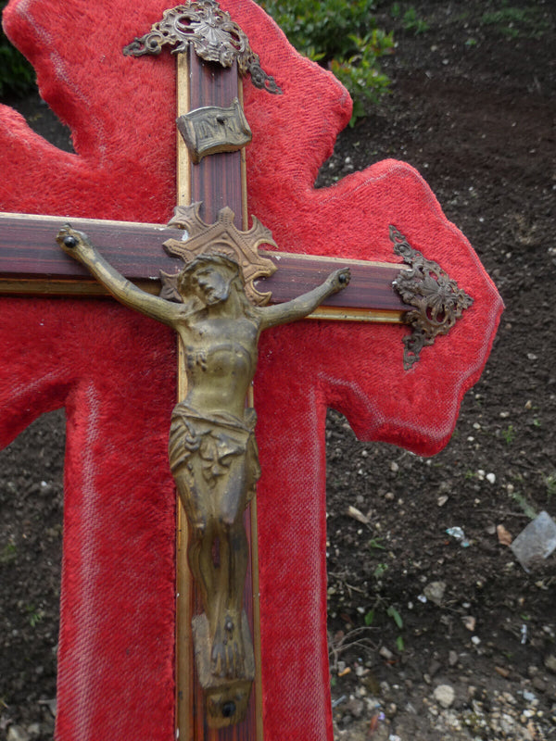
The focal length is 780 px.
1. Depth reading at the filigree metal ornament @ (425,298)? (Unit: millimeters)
Approximately 328 millimeters.
